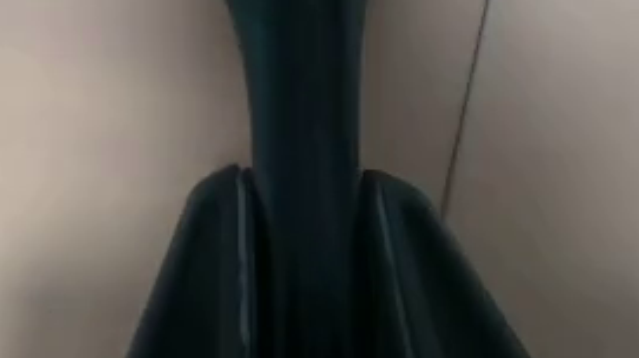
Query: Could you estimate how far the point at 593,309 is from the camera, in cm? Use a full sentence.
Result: Relative to the camera, the point at 593,309 sits at a depth of 15.4 centimeters.
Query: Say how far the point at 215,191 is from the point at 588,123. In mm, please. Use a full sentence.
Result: Measured point to point, the point at 215,191 and the point at 588,123 are 92 millimeters apart.
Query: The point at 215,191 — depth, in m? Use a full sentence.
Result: Along the camera's viewing axis, the point at 215,191 is 0.117 meters out.
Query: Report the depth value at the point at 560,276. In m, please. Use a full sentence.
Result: The range from the camera to the point at 560,276 is 0.156 meters.
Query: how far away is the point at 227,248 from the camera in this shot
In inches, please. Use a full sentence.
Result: The camera is separated from the point at 227,248 by 4.2 inches.
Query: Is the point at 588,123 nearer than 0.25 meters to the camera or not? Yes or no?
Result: Yes.
